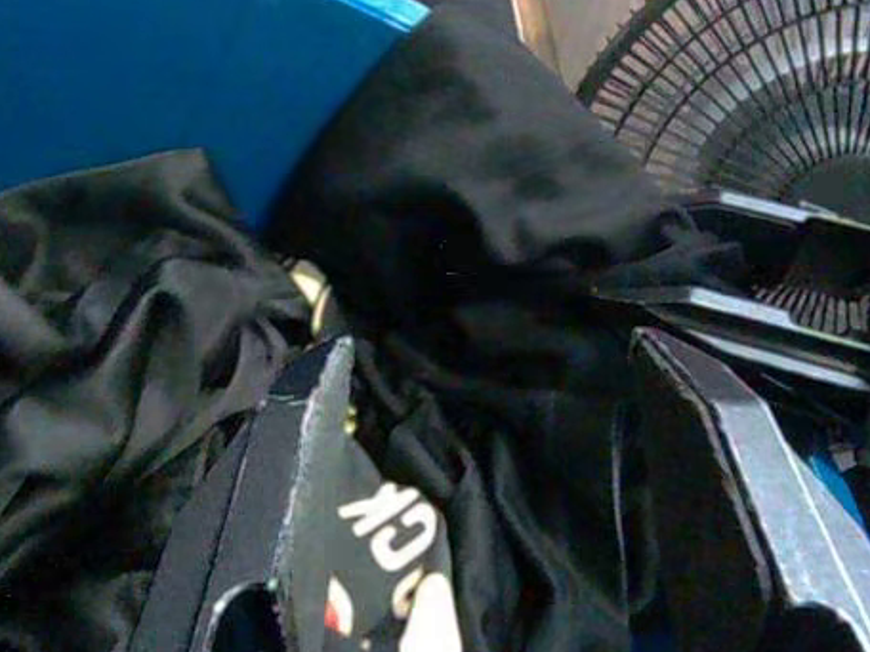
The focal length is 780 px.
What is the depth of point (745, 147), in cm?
43.9
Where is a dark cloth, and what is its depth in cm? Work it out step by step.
Pixel: (468, 208)
Edges: (423, 25), (638, 602)
Apparent size = √((638 - 423)² + (602 - 25)²) = 616 px
Physical size ≈ 17.9 cm
Depth = focal length · physical size / apparent size = 780 · 17.9 / 616 = 22.7 cm
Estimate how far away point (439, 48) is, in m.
0.242
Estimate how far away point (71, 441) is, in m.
0.175
